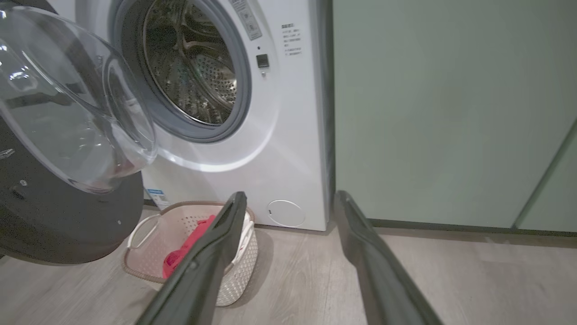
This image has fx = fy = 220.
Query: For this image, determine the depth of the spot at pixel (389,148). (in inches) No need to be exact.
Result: Approximately 19 inches
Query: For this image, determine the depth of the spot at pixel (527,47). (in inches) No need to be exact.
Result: Approximately 13 inches
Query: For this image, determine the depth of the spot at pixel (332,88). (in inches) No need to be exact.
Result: Approximately 18 inches
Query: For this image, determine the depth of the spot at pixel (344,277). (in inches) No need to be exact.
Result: Approximately 23 inches
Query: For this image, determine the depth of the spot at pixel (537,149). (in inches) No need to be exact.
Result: Approximately 16 inches
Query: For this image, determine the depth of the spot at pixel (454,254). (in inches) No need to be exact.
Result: Approximately 23 inches
